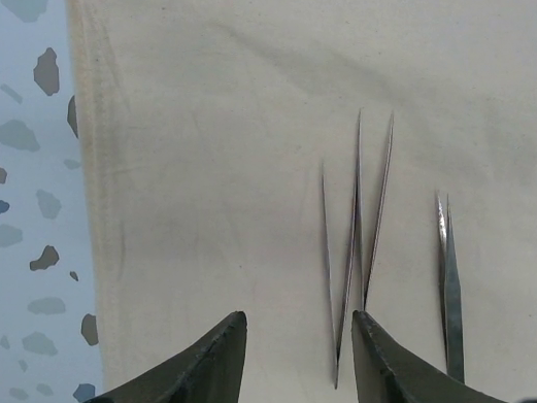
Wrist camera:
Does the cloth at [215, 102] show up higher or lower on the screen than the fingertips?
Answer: In the image, the cloth at [215, 102] appears higher than the fingertips.
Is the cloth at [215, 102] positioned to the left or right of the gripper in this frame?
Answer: For the cloth at [215, 102], it's left.
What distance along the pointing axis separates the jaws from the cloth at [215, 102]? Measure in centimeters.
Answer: Something like 10.4 cm.
